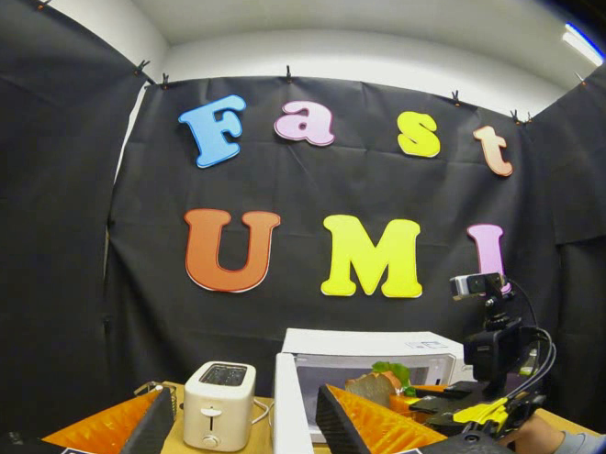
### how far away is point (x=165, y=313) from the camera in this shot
About 77.9 cm.

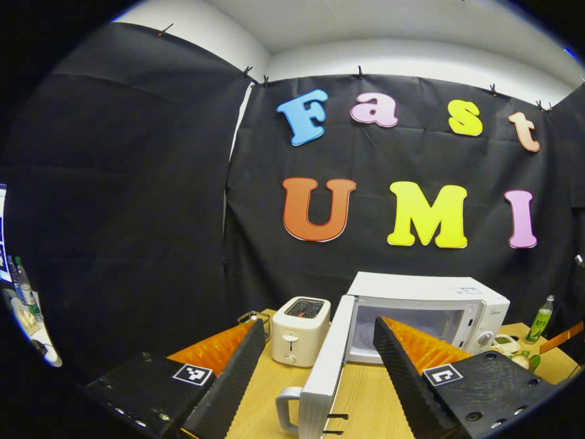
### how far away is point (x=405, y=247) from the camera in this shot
About 74.0 cm.

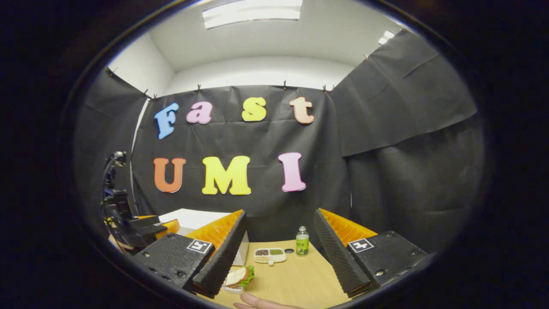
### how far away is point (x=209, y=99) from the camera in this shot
About 100.6 cm.

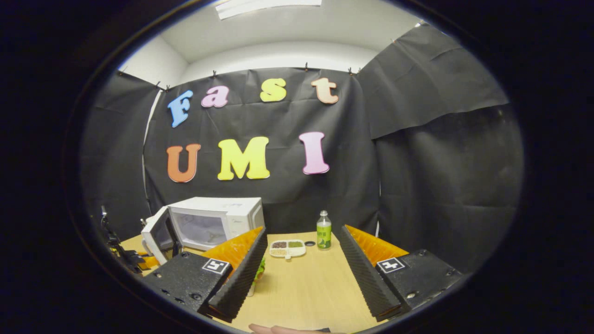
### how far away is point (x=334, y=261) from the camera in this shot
About 46.1 cm.

